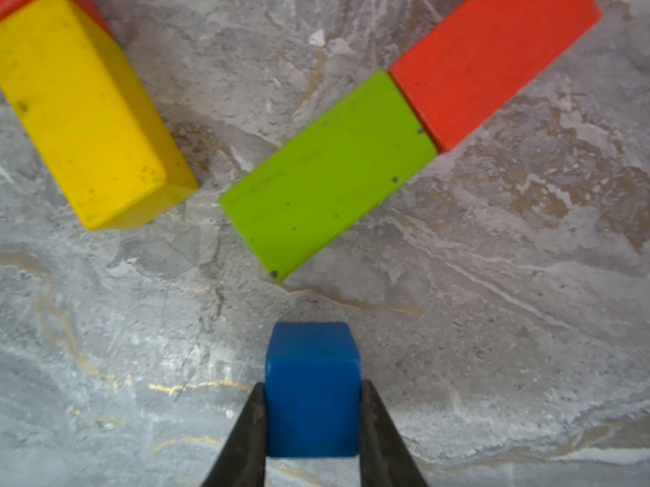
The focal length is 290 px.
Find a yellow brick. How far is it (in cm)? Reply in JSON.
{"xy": [59, 66], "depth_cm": 8.3}
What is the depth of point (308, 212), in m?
0.089
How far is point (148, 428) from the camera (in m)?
0.118
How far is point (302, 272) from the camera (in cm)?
11.7
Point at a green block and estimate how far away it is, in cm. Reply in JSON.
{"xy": [361, 150], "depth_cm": 8.8}
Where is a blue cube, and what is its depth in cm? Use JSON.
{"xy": [313, 357], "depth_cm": 8.8}
